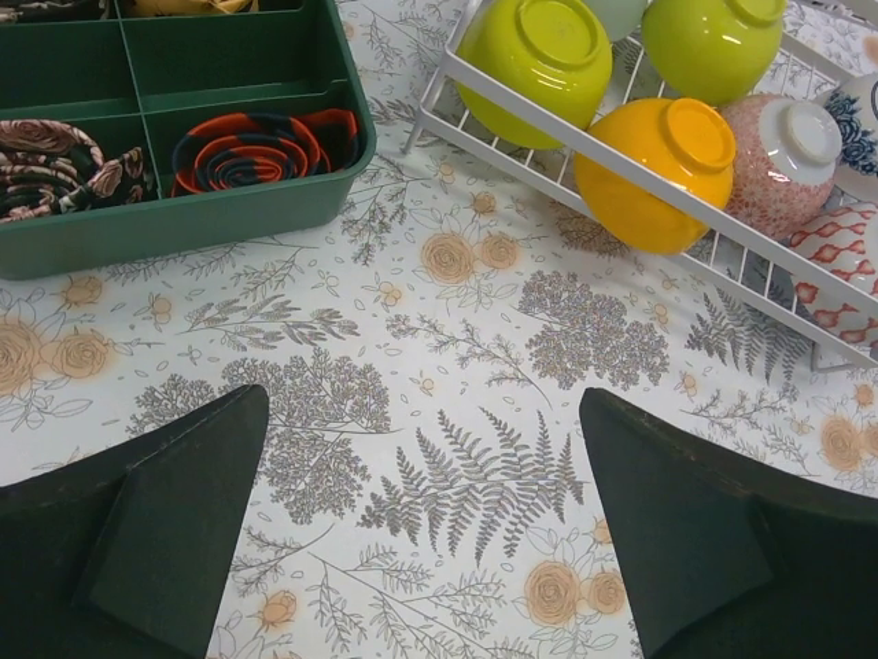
State whether the dish rack at pixel <736, 260> appears left or right of the gripper. Use a full sentence.
For alignment with the dish rack at pixel <736, 260>, the direction of travel is right.

Relative to the TCP, is the pink-patterned bowl at pixel <788, 137> off to the right? Return a boolean.
True

how far ahead of the gripper tips is the dish rack at pixel <736, 260> along its axis
No need to be exact. Use a full sentence.
The gripper's remaining advance to be level with the dish rack at pixel <736, 260> is 26 cm.

Please say distance from gripper finger tip until the lime-yellow bowl at pixel <543, 48>. No need to be exact. Reply in plain English.
Straight-line range from the fingertips to the lime-yellow bowl at pixel <543, 48>: 28 cm.

Estimate the distance between the camera and the pink-patterned bowl at pixel <788, 137>. No need to be exact. Use a full sentence.
The pink-patterned bowl at pixel <788, 137> has a depth from the camera of 37 cm.

